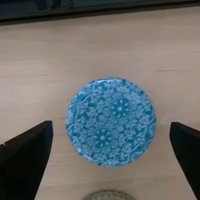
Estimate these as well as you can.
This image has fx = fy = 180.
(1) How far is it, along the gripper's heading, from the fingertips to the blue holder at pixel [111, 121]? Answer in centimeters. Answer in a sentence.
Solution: The blue holder at pixel [111, 121] lies ahead of the gripper tips, along the gripper axis, by 1.3 cm.
